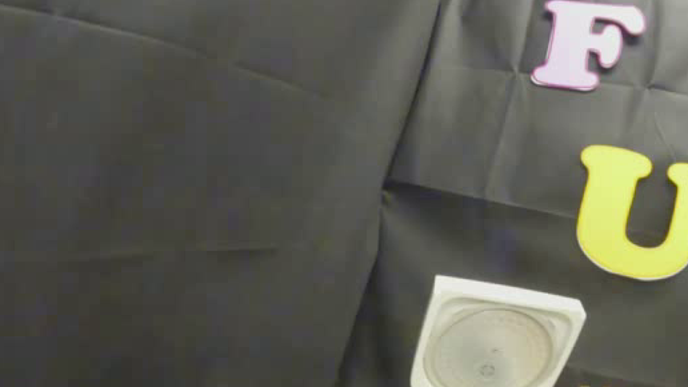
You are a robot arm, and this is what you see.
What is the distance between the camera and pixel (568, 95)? 1.022m
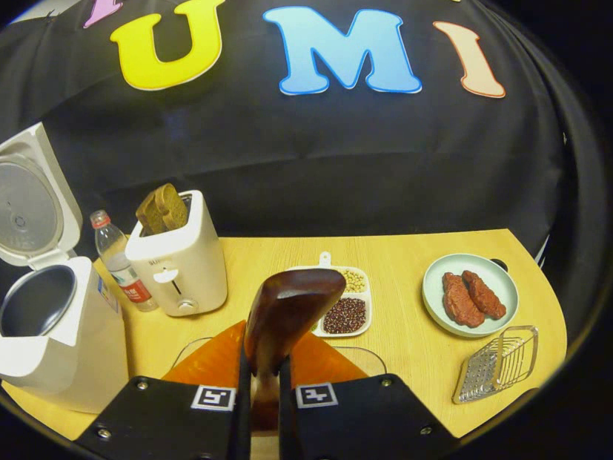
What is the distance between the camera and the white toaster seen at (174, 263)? 0.278m
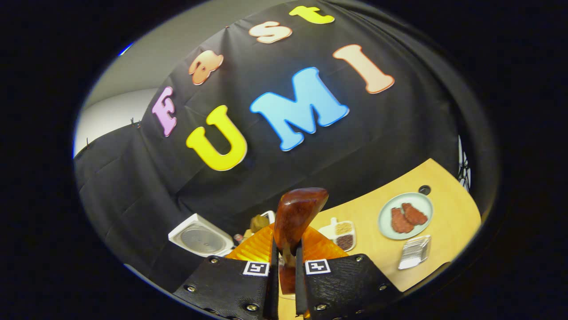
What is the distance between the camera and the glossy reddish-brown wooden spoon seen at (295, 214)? 0.074m
